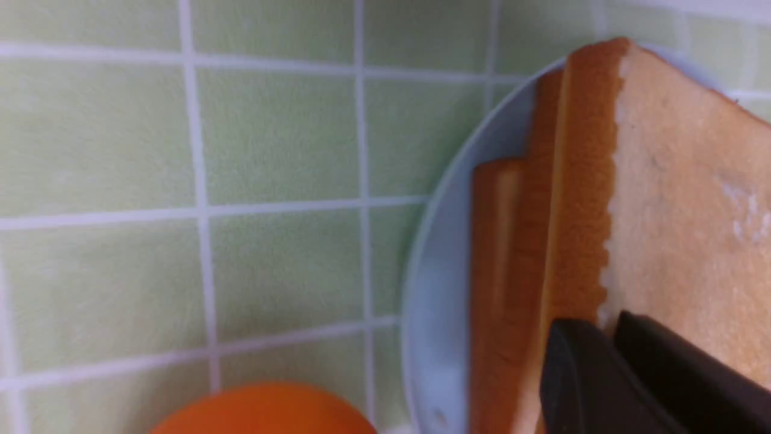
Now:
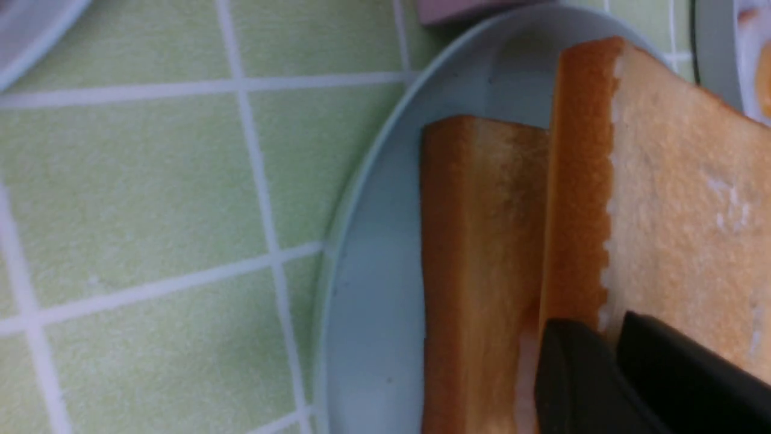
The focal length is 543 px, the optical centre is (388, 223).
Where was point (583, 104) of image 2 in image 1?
moved
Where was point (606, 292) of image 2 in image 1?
moved
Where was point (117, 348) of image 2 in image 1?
out of view
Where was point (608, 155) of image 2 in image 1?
moved
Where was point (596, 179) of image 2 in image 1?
moved
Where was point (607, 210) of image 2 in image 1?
moved
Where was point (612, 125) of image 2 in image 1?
moved
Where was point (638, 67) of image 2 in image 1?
moved
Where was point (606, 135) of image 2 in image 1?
moved
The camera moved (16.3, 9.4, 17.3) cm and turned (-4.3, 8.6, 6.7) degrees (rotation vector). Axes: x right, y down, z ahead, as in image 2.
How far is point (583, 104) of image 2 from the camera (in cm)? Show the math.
Match in image 1: it moved, so can't triangulate
Depth by eye ≈ 12.9 cm
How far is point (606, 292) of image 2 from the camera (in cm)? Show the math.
Match in image 1: it moved, so can't triangulate
Depth by eye ≈ 11.8 cm
